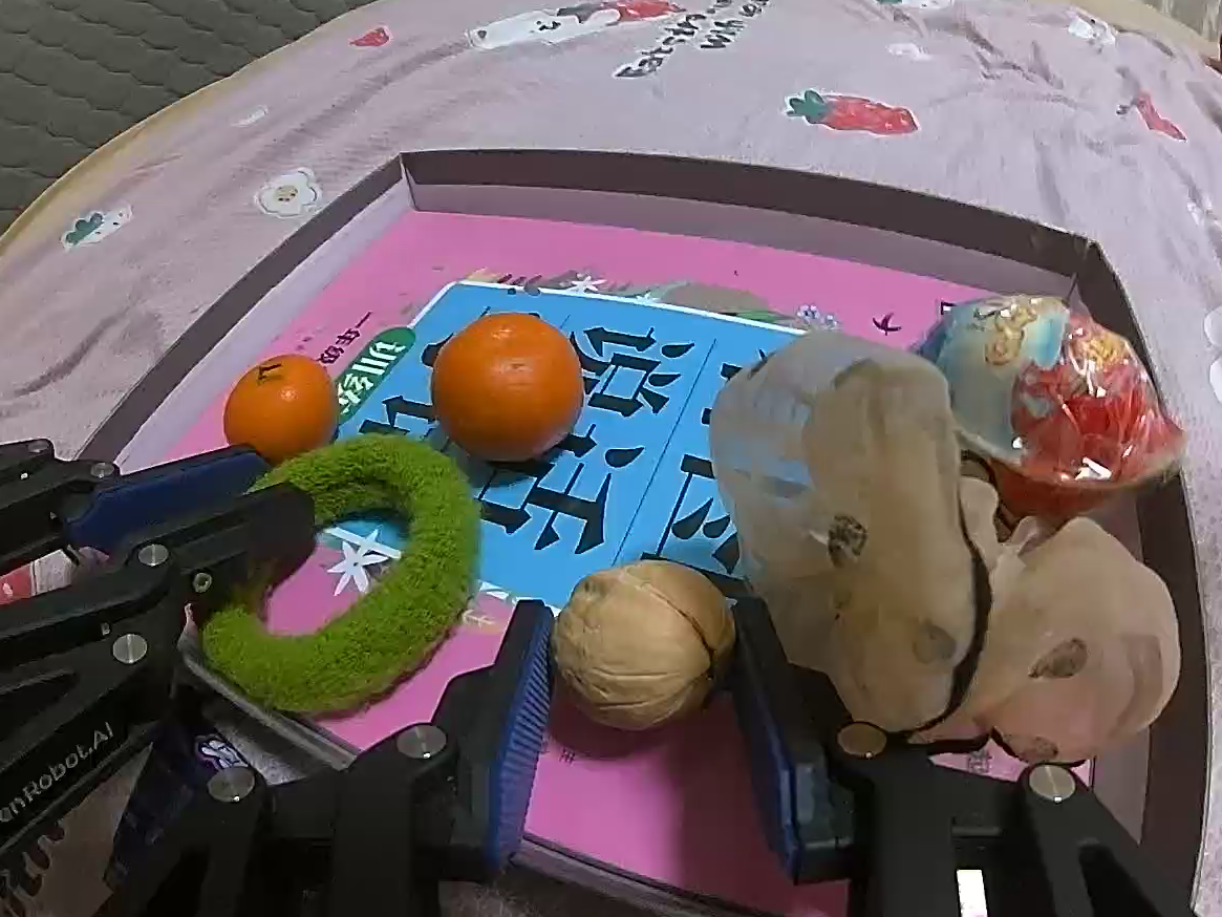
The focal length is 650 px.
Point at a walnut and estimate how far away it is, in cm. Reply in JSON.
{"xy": [643, 642], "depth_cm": 10.1}
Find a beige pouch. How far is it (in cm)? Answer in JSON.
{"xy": [914, 539], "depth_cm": 7.6}
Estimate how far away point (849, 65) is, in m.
0.36
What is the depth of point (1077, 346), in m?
0.12
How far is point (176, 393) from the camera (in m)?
0.19
